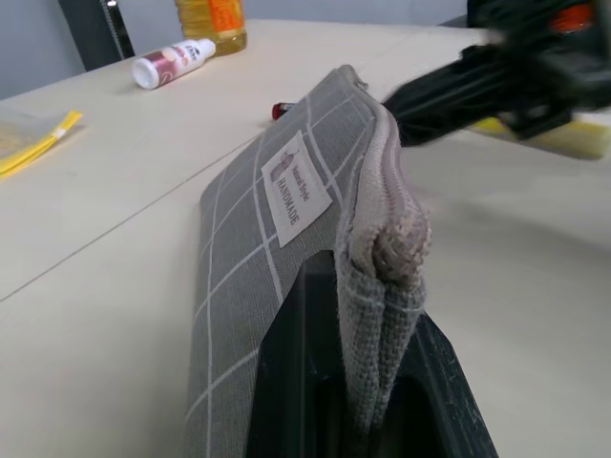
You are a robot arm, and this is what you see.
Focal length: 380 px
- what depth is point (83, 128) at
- 40.8cm
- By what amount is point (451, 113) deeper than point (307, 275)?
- 11.5cm
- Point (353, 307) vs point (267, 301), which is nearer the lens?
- point (353, 307)
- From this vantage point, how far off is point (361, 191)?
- 7.6cm
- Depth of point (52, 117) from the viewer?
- 43.8cm
